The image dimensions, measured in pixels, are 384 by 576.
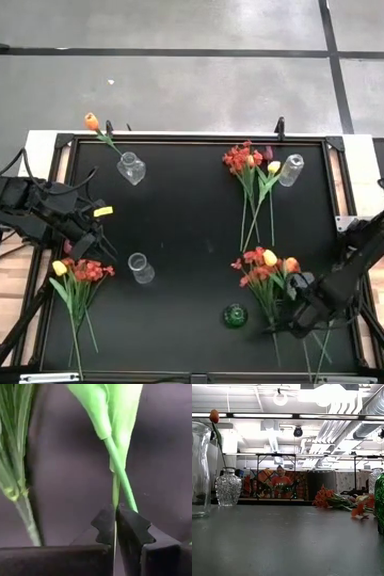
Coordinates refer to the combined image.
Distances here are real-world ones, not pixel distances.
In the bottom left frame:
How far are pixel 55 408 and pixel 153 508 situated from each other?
4.09 inches

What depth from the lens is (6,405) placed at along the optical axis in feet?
0.36

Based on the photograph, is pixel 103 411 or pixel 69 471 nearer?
pixel 103 411

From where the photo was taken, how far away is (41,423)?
0.372 ft

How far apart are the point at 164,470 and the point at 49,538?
0.12 m

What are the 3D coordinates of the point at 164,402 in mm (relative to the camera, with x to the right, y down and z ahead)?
(40, -45, 99)

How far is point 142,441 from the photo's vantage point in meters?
0.11

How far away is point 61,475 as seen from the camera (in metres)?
0.13

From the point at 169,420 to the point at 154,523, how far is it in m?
0.09

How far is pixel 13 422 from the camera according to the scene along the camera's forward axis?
11.4cm

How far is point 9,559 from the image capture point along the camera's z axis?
0.115ft

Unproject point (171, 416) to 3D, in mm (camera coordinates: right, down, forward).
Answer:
(46, -39, 103)

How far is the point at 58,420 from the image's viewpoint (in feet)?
0.36

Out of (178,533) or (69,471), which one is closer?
(69,471)

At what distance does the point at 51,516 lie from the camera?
0.15 m

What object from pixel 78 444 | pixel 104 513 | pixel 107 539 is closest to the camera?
pixel 107 539

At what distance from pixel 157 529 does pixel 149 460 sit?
0.06 metres
